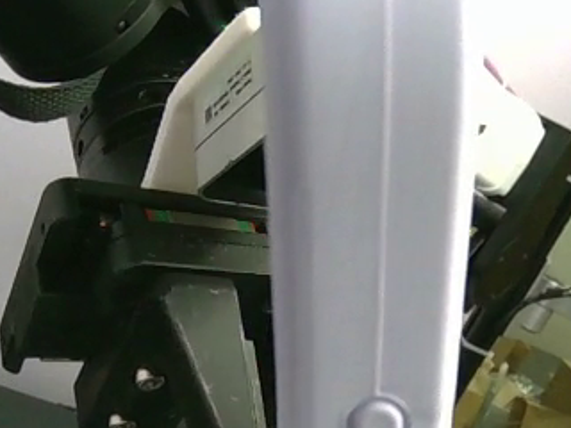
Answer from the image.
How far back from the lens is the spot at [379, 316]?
Roughly 4.9 centimetres.

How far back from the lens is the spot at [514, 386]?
Roughly 295.2 centimetres.

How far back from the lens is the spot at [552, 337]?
Roughly 294.8 centimetres.

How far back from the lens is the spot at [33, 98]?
Roughly 24.6 centimetres.

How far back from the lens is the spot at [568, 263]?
Roughly 266.0 centimetres.

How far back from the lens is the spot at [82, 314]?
Roughly 18.5 centimetres.

